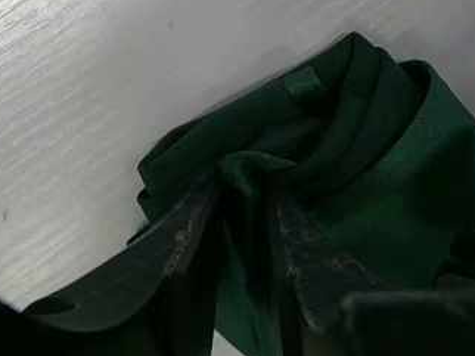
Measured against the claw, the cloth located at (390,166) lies right.
